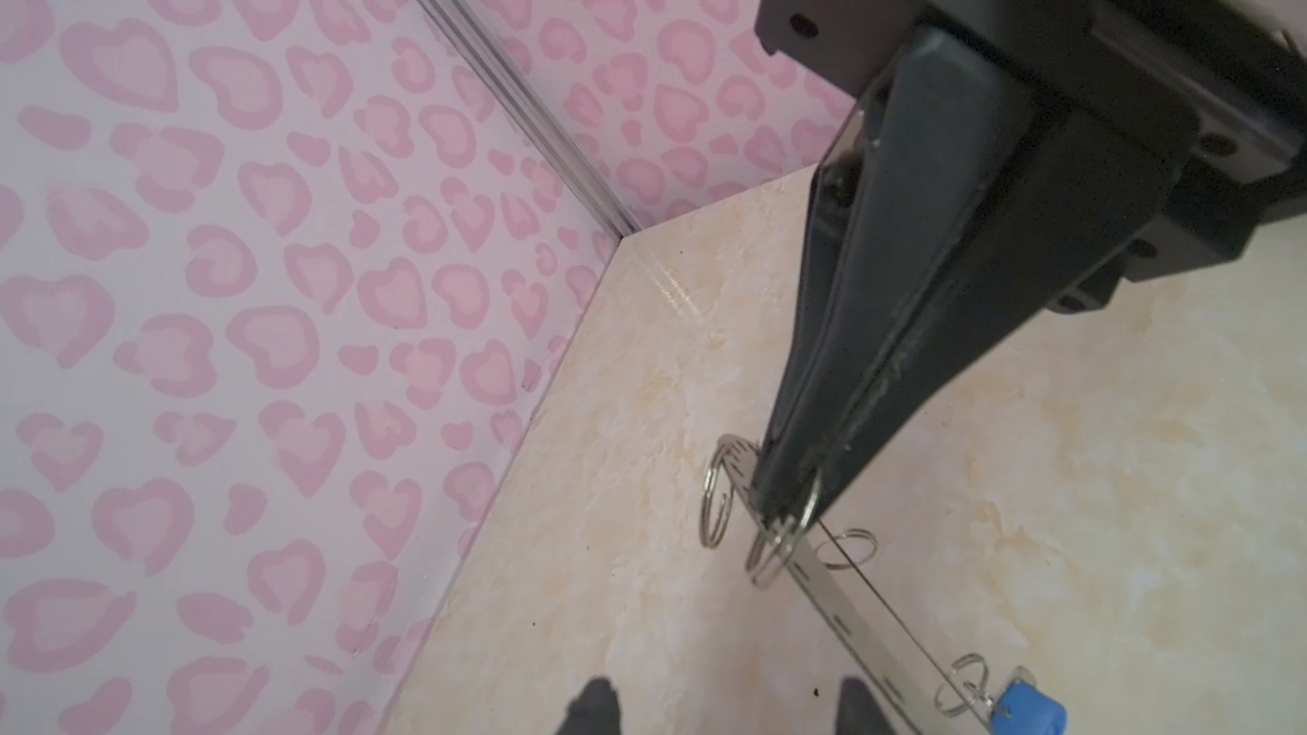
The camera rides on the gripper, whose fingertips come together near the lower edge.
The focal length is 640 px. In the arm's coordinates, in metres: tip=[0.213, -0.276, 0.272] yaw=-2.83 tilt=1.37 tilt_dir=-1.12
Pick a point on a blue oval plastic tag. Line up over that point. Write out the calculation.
Blue oval plastic tag: pixel (1029, 722)
Spot straight below the gripper: below the picture
Gap right in the picture ~ 0.009 m
Gap up in the picture ~ 0.076 m
Picture right, in the arm's axes = (cos(yaw), sin(yaw)) = (cos(-2.83), sin(-2.83)) = (-0.952, -0.307)
Picture up, in the arm's axes = (-sin(yaw), cos(yaw)) = (0.307, -0.952)
Move = gap right * picture right + gap up * picture up = 0.009 * (-0.952, -0.307) + 0.076 * (0.307, -0.952) = (0.015, -0.075) m
Target = tip + move = (0.213, -0.276) + (0.015, -0.075) = (0.228, -0.351) m
Length of the move = sqrt(0.015**2 + (-0.075)**2) = 0.076 m
Lined up before moving (within 0.02 m)? 0.076 >= 0.02, so no
